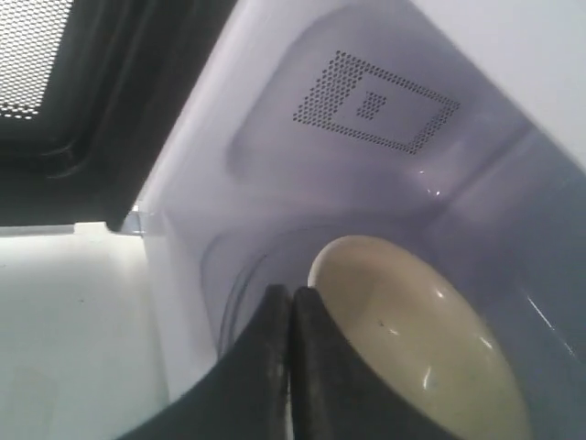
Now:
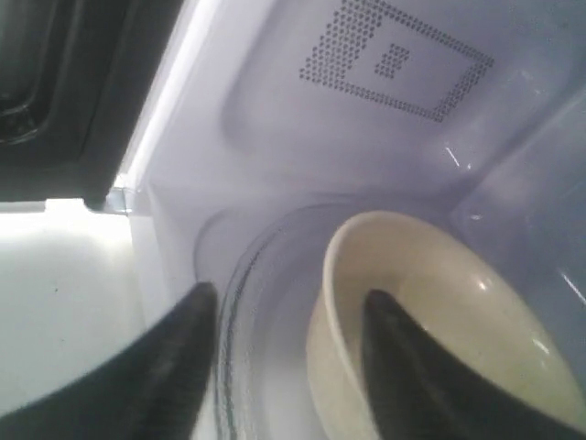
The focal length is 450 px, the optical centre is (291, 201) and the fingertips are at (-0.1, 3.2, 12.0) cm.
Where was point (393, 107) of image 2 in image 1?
[372, 142]
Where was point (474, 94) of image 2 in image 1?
[443, 131]
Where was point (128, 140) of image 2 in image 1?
[148, 174]
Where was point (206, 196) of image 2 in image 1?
[210, 219]
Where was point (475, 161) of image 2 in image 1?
[444, 188]
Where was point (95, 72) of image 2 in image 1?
[128, 120]
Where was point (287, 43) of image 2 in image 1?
[283, 94]
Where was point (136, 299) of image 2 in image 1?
[149, 307]
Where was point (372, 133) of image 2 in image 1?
[355, 164]
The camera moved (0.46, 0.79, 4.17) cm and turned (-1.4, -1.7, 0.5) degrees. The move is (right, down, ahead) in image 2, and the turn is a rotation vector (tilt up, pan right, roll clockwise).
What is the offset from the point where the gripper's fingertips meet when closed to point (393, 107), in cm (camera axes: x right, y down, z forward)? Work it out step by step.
Match in image 1: (372, 142)
Lens distortion: small
With the camera's turn undone = (372, 142) rotated by (1.4, 1.7, -0.5) degrees = (386, 130)
Shift in y = 130 - 107 = 23 px
Pixels from centre = 130 - 201 = -71 px
Depth = (focal length · move down - pixels from centre · move ahead) / shift = (450 · 0.79 - (-71) · 4.17) / 23 = (355.5 - (-296.07)) / 23 = 651.57 / 23 = 28.3 cm
Right of the camera = (x - centre x) · depth / focal length = (393 - 291) · 28.3 / 450 = 6.4 cm
Down from the camera = (y - centre y) · depth / focal length = (107 - 201) · 28.3 / 450 = -5.9 cm
From the fingertips = (right, down, depth) - fingertips = (6.4, -5.9, 28.3) - (-0.1, 3.2, 12.0) = (6.5, -9.1, 16.3) cm
Would the fingertips close on that exact spot? no
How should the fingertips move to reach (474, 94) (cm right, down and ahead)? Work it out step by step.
Match in image 1: (443, 131)
Lens distortion: small
With the camera's turn undone = (443, 131) rotated by (1.4, 1.7, -0.5) degrees = (458, 117)
Shift in y = 117 - 94 = 23 px
Pixels from centre = 117 - 201 = -84 px
Depth = (focal length · move down - pixels from centre · move ahead) / shift = (450 · 0.79 - (-84) · 4.17) / 23 = (355.5 - (-350.28)) / 23 = 705.78 / 23 = 30.7 cm
Right of the camera ≈ 12.3 cm
Down from the camera ≈ -7.2 cm
From the fingertips = (right, down, depth) - fingertips = (12.3, -7.2, 30.7) - (-0.1, 3.2, 12.0) = (12.4, -10.4, 18.7) cm
Would the fingertips close on that exact spot? no
